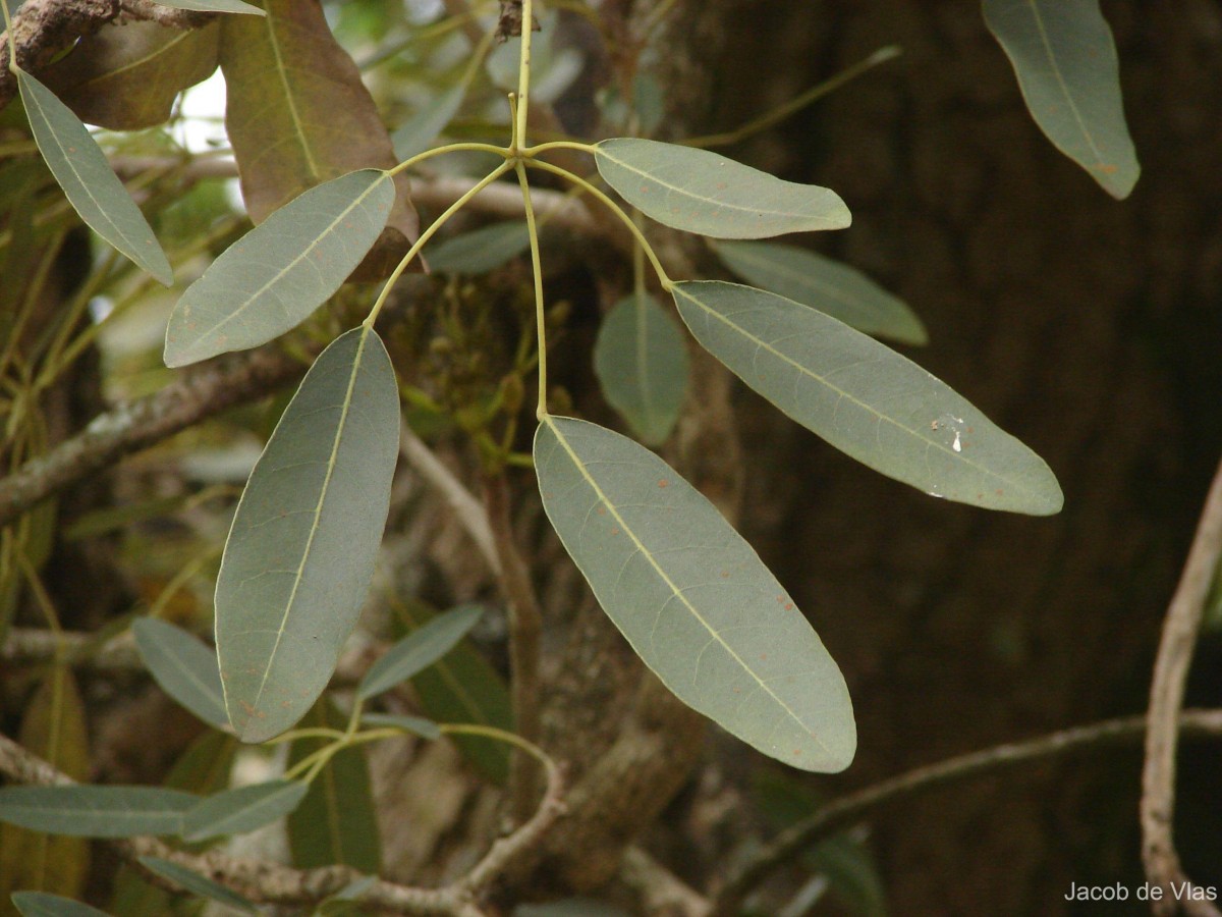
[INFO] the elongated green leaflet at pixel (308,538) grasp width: 0.031 meters
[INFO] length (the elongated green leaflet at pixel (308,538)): 0.092 meters
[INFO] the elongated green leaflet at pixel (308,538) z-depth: 0.313 meters
